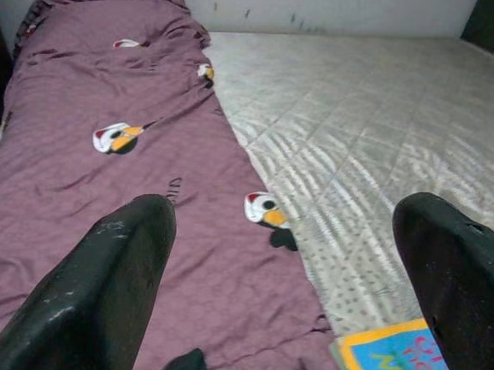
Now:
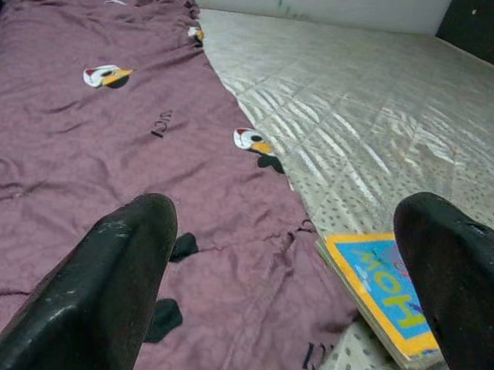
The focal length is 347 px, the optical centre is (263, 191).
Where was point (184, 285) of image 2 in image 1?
out of view
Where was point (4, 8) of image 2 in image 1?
[17, 65]
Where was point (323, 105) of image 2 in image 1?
[339, 148]
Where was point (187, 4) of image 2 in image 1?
[197, 35]
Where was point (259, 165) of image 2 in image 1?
[271, 244]
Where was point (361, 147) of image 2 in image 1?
[381, 201]
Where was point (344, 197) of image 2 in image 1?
[362, 272]
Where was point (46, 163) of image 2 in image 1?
[55, 261]
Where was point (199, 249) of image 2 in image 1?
[208, 368]
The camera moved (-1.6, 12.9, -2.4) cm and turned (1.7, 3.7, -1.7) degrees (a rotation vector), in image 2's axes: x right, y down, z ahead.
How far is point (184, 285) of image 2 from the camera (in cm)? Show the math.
Match in image 1: out of view, so can't triangulate
Depth ~ 33.2 cm
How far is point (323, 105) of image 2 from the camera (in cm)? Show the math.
Match in image 1: (339, 148)
Lens distortion: small
Without the rotation = (339, 148) rotated by (-1.7, -3.7, 1.7) degrees = (317, 161)
Disparity in y = 161 - 105 = 56 px
Pixels from centre = 161 - 191 = -30 px
Depth = (focal length * move down - pixels from centre * move ahead) / disparity = (347 * 12.9 - (-30) * (-2.4)) / 56 = (4476.3 - 72) / 56 = 4404.3 / 56 = 78.6 cm
